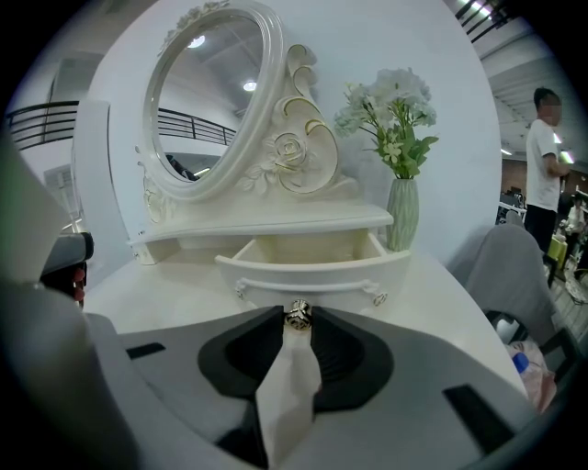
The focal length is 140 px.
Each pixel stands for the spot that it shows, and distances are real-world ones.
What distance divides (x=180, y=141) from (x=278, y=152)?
4700 millimetres

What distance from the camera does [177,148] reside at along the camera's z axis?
106.07 inches

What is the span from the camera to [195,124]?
283.1cm

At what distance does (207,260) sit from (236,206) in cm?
15.2

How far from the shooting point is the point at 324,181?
242mm

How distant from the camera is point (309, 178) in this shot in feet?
0.81

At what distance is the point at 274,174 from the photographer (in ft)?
0.84

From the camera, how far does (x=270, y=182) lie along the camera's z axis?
263 mm

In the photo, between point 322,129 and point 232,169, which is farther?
point 232,169

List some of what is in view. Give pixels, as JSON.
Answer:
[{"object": "drawer", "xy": [312, 262]}]

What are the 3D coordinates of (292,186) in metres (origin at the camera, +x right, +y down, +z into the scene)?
(-0.006, -0.095, 0.258)

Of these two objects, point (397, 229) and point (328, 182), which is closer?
point (397, 229)

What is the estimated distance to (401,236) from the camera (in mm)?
205

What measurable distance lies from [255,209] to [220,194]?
0.322 feet

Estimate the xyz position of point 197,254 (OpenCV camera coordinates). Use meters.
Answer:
(-0.280, 0.052, 0.343)

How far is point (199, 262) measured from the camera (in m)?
0.30

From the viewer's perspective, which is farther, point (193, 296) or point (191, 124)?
point (191, 124)

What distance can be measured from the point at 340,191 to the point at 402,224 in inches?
4.90
